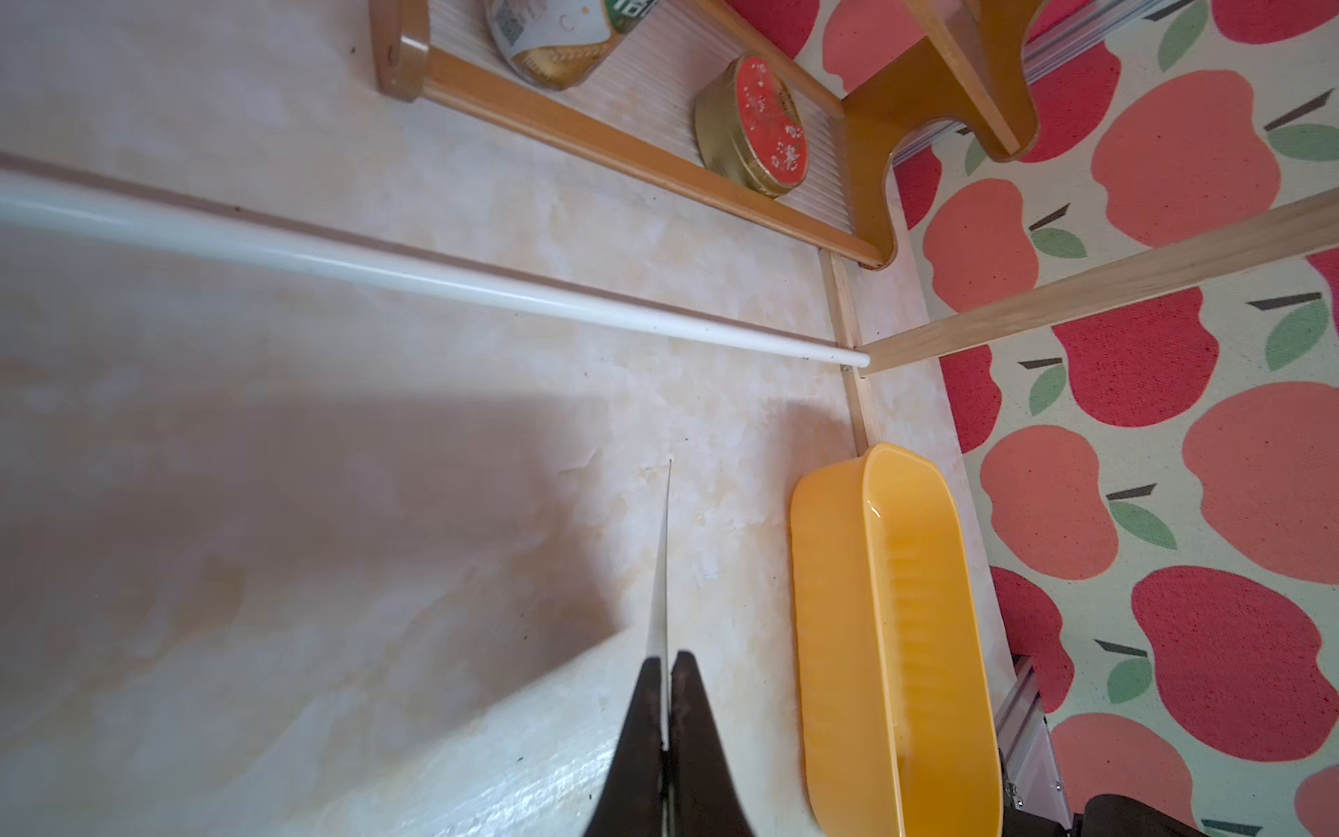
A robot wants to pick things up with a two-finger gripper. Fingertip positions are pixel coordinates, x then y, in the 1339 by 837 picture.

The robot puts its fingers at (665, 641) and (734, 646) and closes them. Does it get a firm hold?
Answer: No

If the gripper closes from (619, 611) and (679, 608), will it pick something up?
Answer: Yes

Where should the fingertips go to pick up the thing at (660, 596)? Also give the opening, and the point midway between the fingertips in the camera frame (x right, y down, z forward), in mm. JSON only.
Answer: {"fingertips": [[618, 566], [686, 591]], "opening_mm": 48, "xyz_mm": [-4, 83, 246]}

